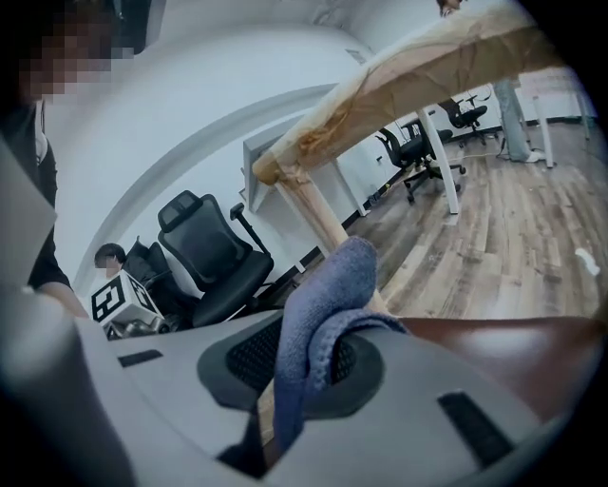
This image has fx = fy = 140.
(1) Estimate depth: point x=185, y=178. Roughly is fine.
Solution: Roughly 0.93 m from the viewpoint.
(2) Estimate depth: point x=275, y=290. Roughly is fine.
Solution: Roughly 1.27 m from the viewpoint.
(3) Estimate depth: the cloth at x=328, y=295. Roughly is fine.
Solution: Roughly 0.08 m from the viewpoint.
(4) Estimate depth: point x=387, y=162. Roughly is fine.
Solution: Roughly 1.58 m from the viewpoint.
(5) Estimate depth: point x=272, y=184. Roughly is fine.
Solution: Roughly 0.12 m from the viewpoint.
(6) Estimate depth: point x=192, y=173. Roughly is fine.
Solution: Roughly 0.95 m from the viewpoint.
